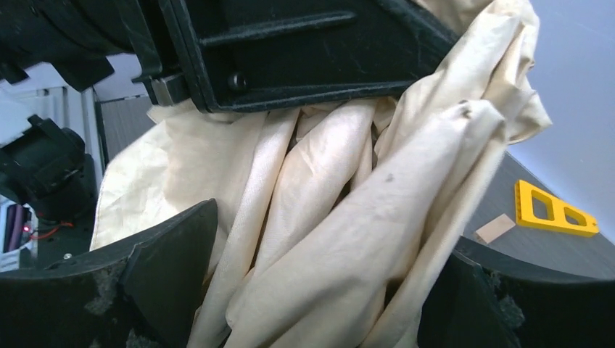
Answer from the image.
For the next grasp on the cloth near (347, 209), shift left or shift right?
Right.
